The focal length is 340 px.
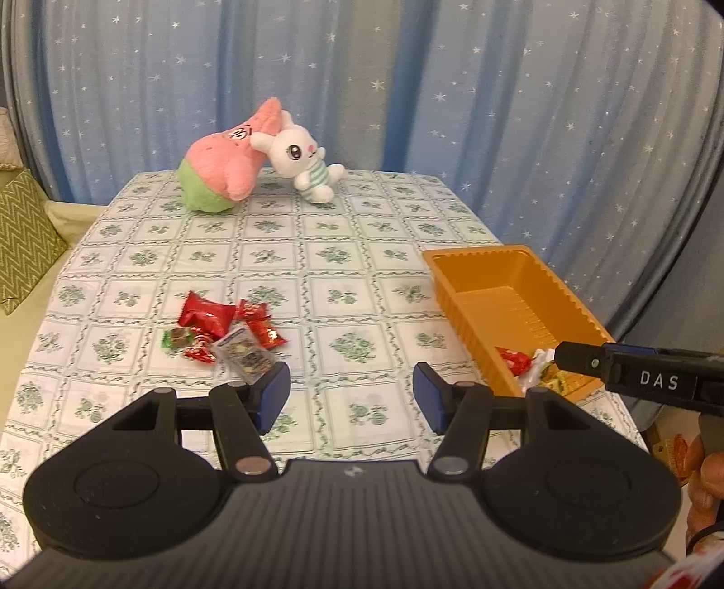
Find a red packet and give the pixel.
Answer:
(514, 361)

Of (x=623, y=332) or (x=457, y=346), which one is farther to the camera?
(x=623, y=332)

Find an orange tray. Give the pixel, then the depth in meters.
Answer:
[457, 258], 0.472 meters

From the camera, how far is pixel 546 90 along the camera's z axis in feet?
2.292

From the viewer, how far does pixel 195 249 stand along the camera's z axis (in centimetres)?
48.9

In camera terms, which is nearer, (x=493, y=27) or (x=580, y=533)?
(x=580, y=533)

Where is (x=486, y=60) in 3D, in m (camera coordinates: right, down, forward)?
(0.346, -0.587, 0.682)

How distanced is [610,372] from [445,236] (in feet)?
1.631

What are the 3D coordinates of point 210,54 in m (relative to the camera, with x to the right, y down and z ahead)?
(-0.393, -0.640, 0.711)

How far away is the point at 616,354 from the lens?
14.6cm

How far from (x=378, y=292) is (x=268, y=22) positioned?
727 mm

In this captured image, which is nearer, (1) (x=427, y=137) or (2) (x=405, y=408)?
(2) (x=405, y=408)

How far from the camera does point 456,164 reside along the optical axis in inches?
34.99

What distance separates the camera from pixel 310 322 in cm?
42.0

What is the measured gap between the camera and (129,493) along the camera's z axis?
0.044m

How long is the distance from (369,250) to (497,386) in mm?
298

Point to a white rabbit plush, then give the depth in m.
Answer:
(302, 163), 0.587 m

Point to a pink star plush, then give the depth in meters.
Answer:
[221,170], 0.514 meters

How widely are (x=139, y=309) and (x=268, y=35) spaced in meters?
0.718

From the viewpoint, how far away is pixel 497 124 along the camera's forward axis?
2.700 feet

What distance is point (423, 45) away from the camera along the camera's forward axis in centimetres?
70.1
